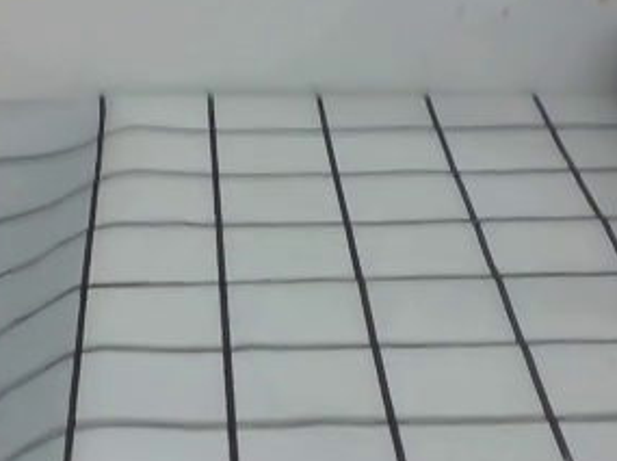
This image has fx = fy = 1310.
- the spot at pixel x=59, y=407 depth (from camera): 436 mm
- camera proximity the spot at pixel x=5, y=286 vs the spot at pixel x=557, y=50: The spot at pixel x=5, y=286
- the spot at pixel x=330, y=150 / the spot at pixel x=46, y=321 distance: 180 mm
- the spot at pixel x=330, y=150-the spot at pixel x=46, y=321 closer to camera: The spot at pixel x=46, y=321
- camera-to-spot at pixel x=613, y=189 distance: 584 mm
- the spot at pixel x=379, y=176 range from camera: 587 mm
